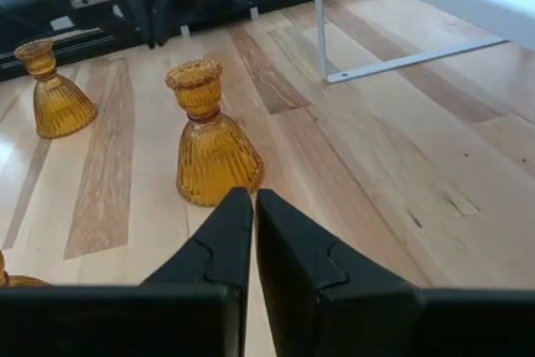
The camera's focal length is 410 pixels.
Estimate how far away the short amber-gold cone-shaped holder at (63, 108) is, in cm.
41.4
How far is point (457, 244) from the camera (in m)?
0.221
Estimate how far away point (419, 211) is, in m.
0.245
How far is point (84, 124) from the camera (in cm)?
42.9
